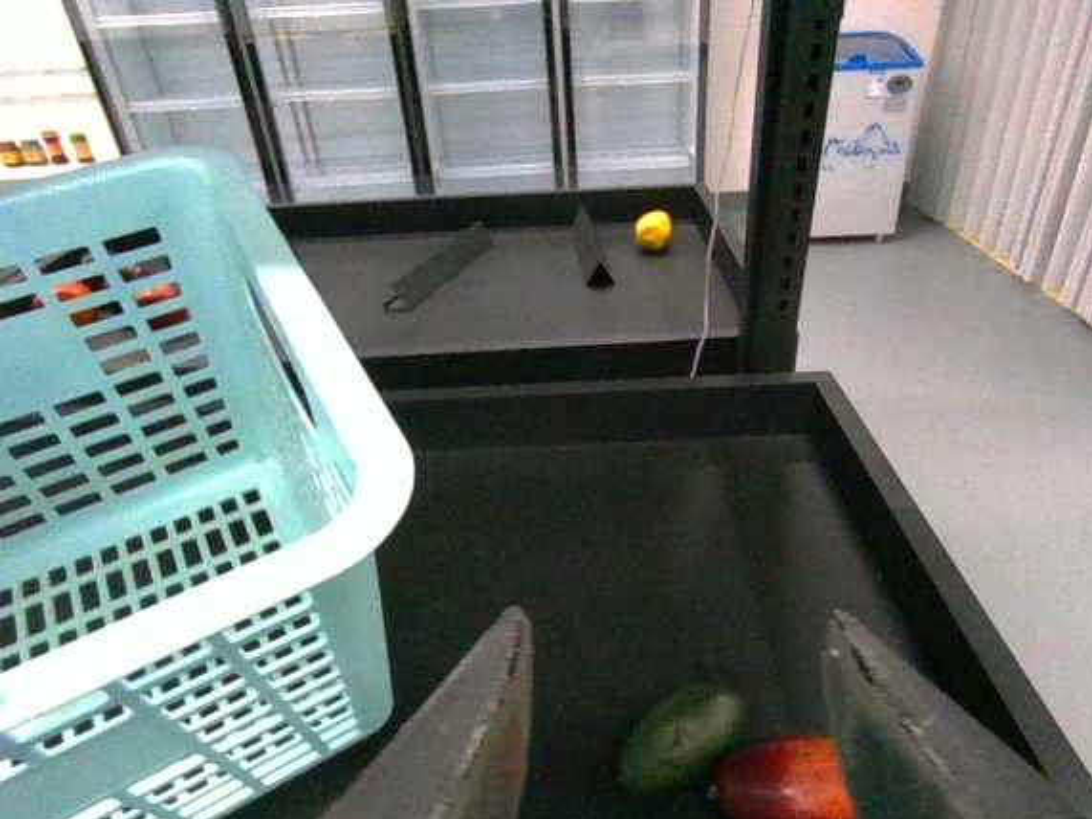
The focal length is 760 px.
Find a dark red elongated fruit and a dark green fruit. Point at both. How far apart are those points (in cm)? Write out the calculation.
Dark red elongated fruit: at (779, 789), depth ≈ 46.2 cm
Dark green fruit: at (695, 726), depth ≈ 50.6 cm
Gap in the image plane ≈ 5.2 cm
Depth gap = 50.6 - 46.2 = 4.4 cm
Distance = √(gap in the image plane² + depth gap²) = √(5.2² + 4.4²) = 6.8 cm
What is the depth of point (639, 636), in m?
0.637
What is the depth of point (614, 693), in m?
0.584
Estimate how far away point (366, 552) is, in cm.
21.2
